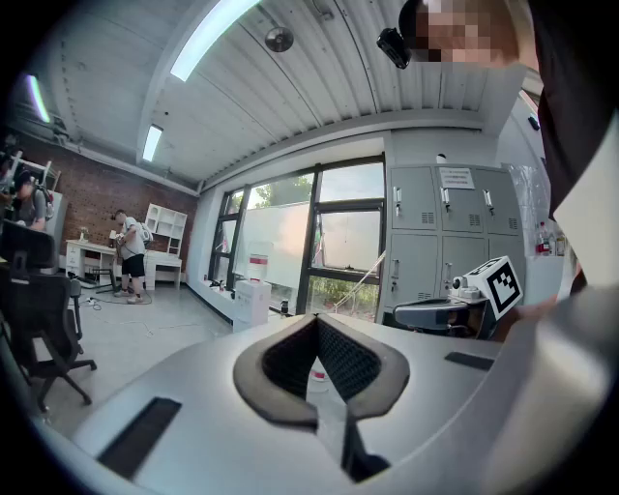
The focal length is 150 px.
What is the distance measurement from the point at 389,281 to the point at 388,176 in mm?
668

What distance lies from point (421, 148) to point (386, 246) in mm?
1278

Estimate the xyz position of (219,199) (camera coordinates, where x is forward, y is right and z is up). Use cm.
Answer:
(304.4, -215.9, 106.9)

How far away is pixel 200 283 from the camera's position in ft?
8.464

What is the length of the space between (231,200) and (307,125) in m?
2.401

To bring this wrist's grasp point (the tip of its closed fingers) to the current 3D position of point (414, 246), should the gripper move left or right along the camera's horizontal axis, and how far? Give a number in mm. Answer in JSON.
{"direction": "right", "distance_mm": 573}

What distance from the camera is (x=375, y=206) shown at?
5.020 ft

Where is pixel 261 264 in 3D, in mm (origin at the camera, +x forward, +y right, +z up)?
(1516, -523, -215)

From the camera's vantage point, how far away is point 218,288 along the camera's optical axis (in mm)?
2421

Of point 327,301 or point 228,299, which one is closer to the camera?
point 327,301

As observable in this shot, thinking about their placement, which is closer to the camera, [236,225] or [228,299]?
[228,299]

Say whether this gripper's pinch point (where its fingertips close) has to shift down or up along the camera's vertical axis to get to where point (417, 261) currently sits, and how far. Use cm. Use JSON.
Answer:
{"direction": "down", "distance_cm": 4.0}

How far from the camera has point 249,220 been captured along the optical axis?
2.600m

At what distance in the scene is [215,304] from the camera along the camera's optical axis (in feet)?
7.341

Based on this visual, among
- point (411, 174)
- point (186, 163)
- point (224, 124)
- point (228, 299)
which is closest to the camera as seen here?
point (411, 174)

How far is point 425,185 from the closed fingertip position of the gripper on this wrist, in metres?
1.008

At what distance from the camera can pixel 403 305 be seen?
18.5 centimetres

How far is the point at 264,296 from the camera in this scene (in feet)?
4.950

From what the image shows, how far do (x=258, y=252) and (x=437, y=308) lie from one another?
5.128 feet

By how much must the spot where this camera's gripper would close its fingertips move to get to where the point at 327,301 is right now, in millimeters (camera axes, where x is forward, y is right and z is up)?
(1610, 205, -648)

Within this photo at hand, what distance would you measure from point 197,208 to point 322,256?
3575mm

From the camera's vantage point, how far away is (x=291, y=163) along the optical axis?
81.00 inches

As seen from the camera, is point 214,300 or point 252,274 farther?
point 214,300

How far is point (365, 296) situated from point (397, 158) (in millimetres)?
1528

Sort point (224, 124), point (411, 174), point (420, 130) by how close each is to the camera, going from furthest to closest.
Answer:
point (224, 124), point (420, 130), point (411, 174)

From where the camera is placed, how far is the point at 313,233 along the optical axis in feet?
6.089

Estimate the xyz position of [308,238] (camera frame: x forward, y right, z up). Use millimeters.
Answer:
(1836, -26, 80)
